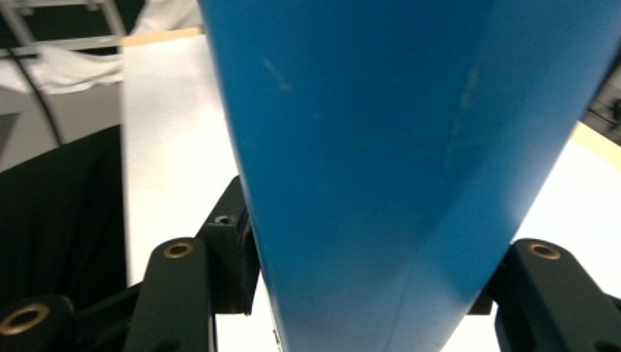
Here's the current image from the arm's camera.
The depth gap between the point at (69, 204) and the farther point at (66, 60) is 1138 mm.
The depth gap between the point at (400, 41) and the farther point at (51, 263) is 344 mm.
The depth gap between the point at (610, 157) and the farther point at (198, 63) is 106 mm.
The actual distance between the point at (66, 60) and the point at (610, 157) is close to 2016 mm.
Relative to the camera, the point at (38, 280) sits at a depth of 368 mm.
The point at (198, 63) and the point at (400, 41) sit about 499 mm from each other.
